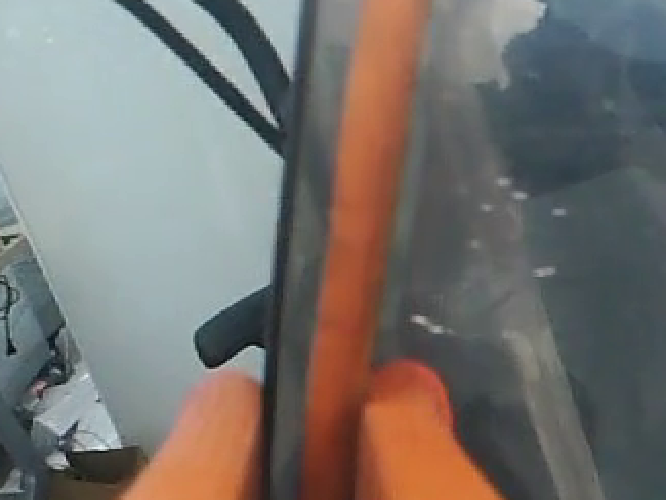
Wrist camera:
| the surface at column 44, row 60 to the surface at column 339, row 427 depth separation | 140.0 centimeters |
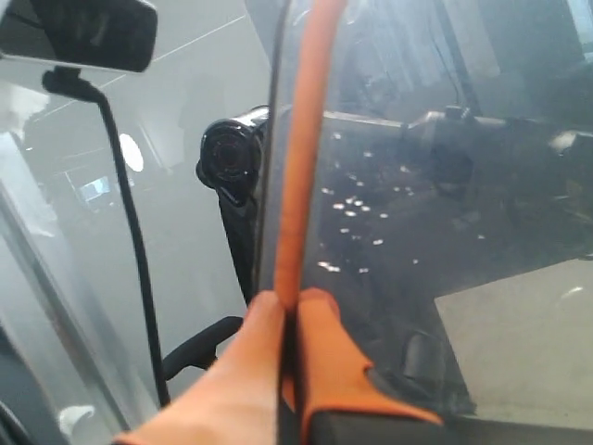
| the surface at column 163, row 187 to the surface at column 107, row 19 depth separation | 133.9 centimeters |
